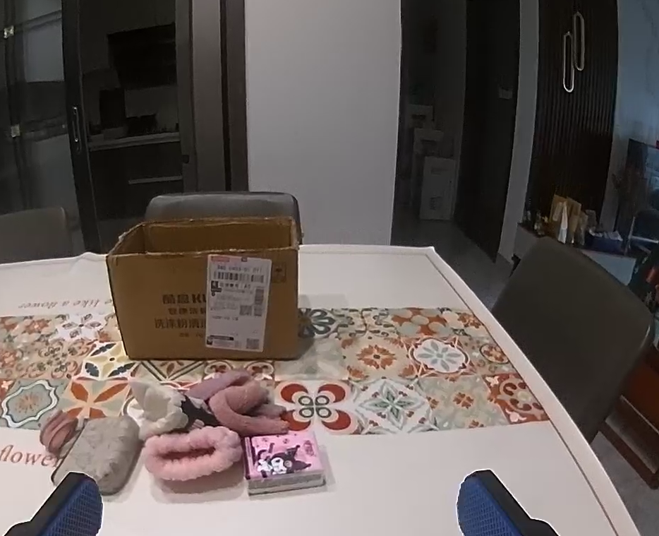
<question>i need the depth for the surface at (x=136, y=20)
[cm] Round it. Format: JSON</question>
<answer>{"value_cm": 307}</answer>
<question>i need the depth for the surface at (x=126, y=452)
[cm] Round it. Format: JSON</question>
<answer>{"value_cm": 35}</answer>
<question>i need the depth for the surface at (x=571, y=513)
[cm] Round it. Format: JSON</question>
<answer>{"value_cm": 33}</answer>
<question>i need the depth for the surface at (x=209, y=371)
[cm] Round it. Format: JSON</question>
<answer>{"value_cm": 52}</answer>
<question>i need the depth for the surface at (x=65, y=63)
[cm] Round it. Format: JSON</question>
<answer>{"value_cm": 148}</answer>
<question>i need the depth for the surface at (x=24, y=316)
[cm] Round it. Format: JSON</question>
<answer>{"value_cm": 63}</answer>
